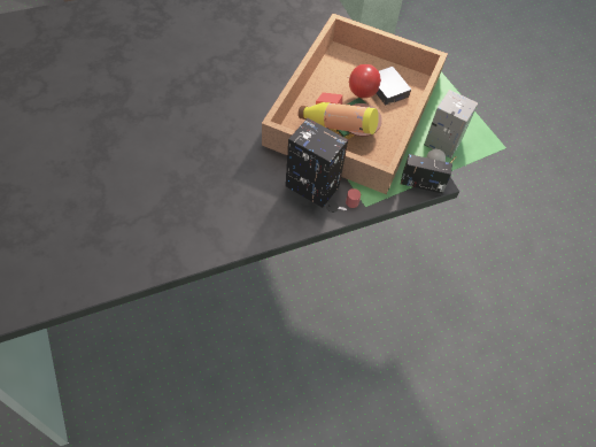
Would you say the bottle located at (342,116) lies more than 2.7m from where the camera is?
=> No.
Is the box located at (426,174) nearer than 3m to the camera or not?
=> Yes.
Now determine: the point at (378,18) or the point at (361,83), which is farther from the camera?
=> The point at (378,18).
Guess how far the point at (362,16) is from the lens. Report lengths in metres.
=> 2.47m.
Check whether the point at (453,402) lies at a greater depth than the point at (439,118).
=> Yes.
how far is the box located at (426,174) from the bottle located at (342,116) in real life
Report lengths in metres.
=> 0.22m.
